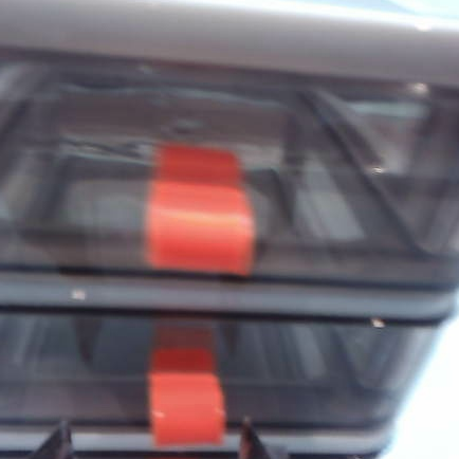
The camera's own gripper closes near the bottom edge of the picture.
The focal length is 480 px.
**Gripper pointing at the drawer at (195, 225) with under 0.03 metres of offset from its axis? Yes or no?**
no

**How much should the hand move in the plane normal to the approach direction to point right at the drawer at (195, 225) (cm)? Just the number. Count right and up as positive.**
(0.8, 4.4)

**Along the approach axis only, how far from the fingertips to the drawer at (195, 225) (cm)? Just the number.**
0.7

